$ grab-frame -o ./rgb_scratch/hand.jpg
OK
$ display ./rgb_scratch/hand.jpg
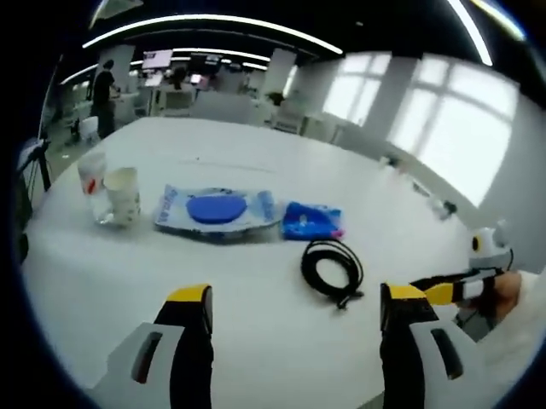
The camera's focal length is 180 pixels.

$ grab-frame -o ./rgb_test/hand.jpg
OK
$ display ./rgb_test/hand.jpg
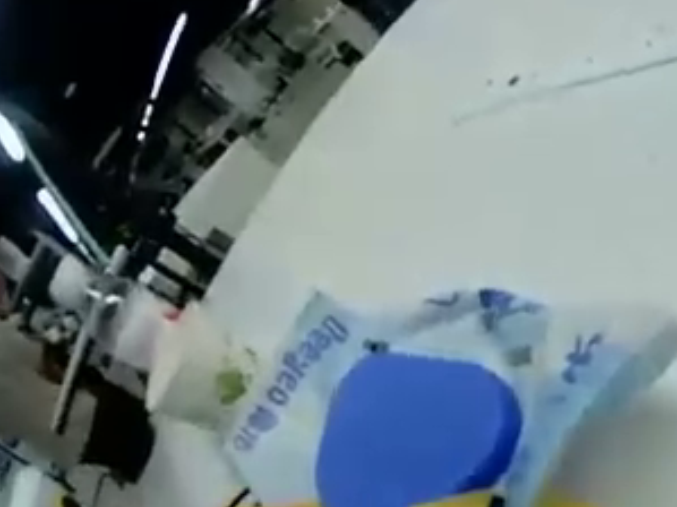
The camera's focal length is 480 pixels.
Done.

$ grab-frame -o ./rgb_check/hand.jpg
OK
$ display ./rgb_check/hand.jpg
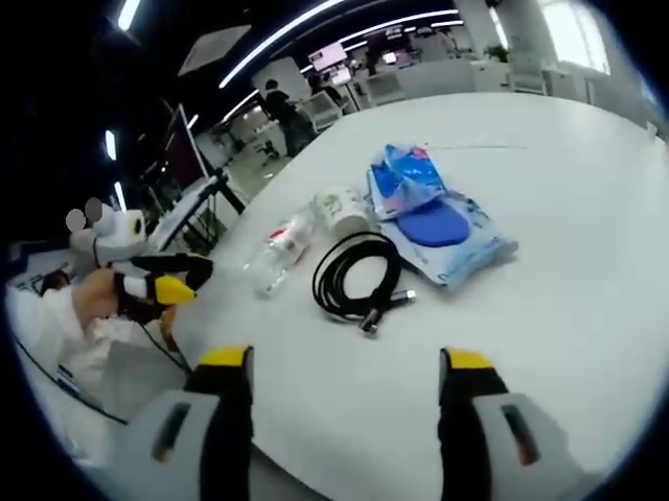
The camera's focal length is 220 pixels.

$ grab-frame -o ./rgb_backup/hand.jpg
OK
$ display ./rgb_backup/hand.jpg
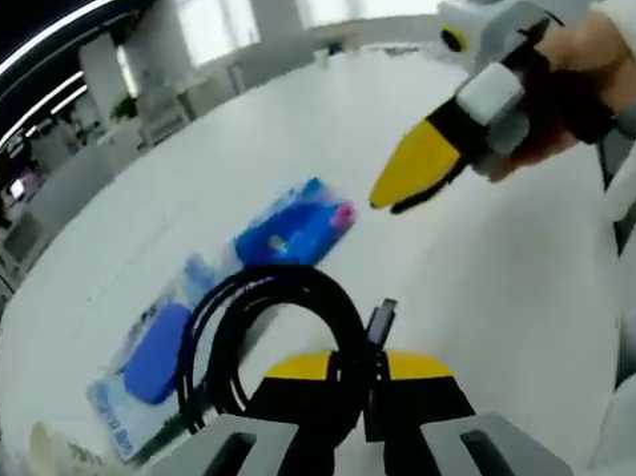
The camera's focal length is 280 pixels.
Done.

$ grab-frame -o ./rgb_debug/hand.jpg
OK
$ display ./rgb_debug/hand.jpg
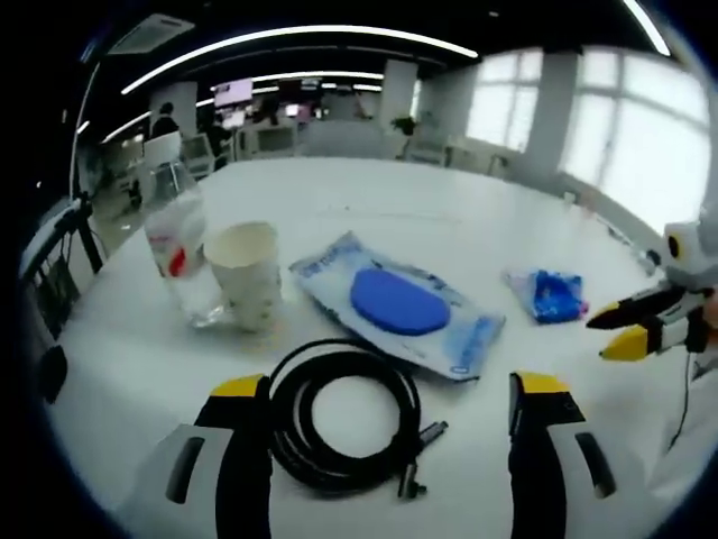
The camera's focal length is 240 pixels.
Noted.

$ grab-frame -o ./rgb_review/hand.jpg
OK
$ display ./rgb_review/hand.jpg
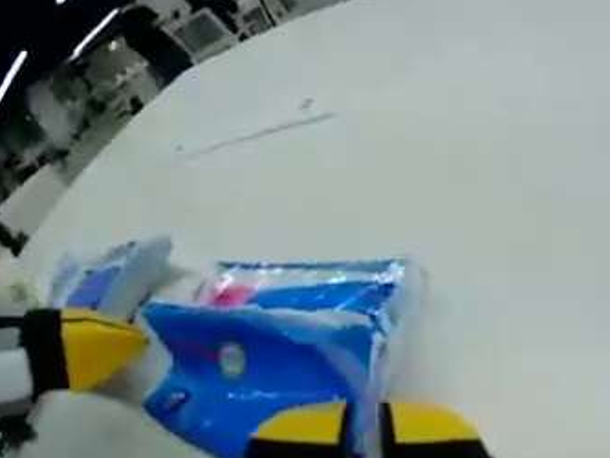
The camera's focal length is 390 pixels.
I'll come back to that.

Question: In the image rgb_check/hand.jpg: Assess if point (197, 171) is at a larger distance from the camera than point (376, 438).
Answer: yes

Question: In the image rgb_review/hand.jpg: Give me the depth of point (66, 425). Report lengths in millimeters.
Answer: It's roughly 219 millimeters from the lens.

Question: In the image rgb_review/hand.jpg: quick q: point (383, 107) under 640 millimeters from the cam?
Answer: yes

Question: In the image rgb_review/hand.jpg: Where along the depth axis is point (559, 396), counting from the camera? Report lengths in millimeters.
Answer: Depth: 102 millimeters.

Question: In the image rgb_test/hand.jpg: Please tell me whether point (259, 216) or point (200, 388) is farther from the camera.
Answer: Probably point (259, 216).

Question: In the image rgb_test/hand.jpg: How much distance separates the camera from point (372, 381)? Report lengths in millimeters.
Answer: Roughly 185 millimeters.

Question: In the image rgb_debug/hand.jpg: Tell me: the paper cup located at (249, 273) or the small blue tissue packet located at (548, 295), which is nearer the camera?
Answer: The paper cup, it seems.

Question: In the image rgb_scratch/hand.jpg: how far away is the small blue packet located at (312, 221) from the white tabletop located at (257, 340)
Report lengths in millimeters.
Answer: Somewhere around 253 millimeters.

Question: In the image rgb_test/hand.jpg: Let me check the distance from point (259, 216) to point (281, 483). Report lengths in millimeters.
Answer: Just about 532 millimeters.

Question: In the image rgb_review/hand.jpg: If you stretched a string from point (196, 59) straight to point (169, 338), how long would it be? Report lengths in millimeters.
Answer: My estimate is 3286 millimeters.

